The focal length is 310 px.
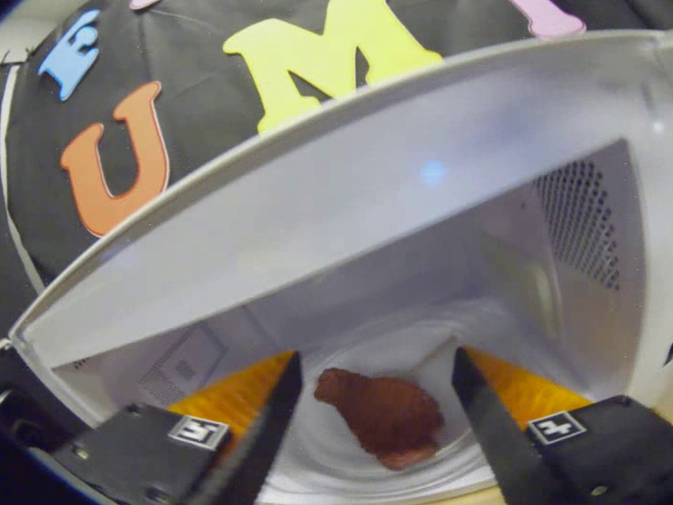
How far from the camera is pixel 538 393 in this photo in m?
0.086

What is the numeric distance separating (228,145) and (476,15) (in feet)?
1.809

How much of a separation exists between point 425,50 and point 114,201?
2.232 feet

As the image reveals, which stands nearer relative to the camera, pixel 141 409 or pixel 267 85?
pixel 141 409

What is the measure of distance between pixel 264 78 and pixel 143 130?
0.266 metres

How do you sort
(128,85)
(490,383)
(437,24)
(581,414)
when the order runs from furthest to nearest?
(128,85)
(437,24)
(490,383)
(581,414)

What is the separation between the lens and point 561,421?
63 mm

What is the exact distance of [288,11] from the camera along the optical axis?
1.355 feet

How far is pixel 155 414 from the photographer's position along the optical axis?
7.5 cm

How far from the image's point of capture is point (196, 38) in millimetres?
431

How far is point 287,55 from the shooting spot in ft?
1.438

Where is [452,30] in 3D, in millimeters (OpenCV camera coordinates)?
(204, -462, 389)

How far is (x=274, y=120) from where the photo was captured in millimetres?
469

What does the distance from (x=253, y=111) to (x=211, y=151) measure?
0.348ft

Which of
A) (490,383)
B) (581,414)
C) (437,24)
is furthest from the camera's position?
(437,24)

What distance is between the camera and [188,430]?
0.233 ft

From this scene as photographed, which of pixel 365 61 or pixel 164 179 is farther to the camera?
pixel 164 179

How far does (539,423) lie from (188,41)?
2.497 ft

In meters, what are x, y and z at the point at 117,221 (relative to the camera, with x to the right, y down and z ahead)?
(-0.451, -0.062, 0.507)

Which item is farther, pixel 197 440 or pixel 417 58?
pixel 417 58

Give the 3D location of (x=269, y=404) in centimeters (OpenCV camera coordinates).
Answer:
(-2.7, 6.8, 10.5)

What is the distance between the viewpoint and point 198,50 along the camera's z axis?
1.440ft

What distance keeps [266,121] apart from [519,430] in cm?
54.2
